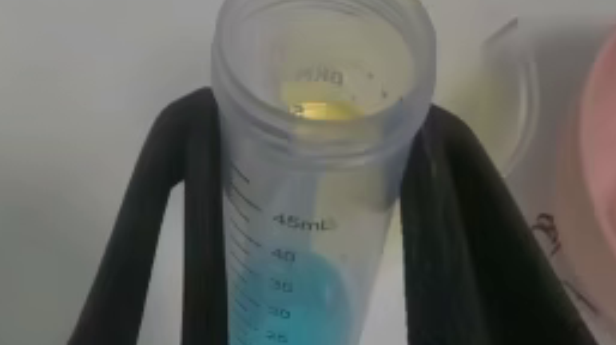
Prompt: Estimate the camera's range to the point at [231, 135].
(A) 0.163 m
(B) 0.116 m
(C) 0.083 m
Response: (B) 0.116 m

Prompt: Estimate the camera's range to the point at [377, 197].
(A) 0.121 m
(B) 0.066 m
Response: (A) 0.121 m

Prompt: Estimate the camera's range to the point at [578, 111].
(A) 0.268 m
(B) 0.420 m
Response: (A) 0.268 m

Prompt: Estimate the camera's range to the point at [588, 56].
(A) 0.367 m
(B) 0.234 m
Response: (A) 0.367 m

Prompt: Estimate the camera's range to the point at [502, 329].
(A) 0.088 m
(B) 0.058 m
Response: (A) 0.088 m

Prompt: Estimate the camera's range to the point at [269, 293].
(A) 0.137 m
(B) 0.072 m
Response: (A) 0.137 m

